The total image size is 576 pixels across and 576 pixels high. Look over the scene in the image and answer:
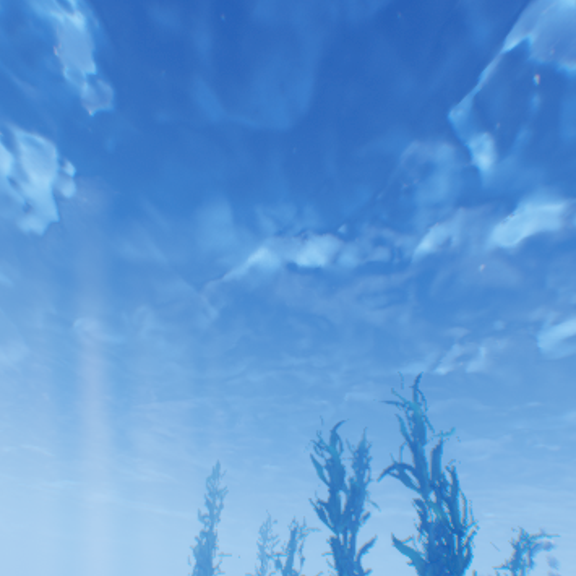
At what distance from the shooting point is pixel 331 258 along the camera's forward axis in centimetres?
1471

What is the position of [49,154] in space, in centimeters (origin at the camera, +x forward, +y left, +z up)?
(1273, 581, 314)

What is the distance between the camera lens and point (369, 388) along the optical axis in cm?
2066

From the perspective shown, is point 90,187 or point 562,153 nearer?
point 562,153

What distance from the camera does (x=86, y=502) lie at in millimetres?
45639

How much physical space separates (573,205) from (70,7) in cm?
1112

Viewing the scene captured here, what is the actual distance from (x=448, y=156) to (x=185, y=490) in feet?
110

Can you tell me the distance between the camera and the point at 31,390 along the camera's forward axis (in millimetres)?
24842

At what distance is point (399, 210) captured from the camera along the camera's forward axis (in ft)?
42.9

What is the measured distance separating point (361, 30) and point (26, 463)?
126 feet

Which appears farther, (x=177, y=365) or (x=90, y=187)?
(x=177, y=365)

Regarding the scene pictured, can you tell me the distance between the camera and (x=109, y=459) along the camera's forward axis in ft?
109

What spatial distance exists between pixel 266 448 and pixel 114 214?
17.8 m

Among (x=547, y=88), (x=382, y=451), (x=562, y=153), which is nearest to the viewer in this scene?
(x=547, y=88)

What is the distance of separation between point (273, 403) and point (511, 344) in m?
10.2

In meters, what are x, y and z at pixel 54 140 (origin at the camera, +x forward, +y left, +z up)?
(12.38, 5.51, 3.37)

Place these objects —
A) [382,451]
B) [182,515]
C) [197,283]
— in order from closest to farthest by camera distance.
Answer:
[197,283], [382,451], [182,515]

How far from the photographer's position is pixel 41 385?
79.3ft

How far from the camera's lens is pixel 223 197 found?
1329 cm

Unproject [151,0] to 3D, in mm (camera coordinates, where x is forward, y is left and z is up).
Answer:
(9774, 2447, 4957)

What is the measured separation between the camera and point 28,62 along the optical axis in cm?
1089

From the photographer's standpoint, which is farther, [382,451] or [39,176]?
[382,451]

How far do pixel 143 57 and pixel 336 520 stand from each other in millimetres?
9562
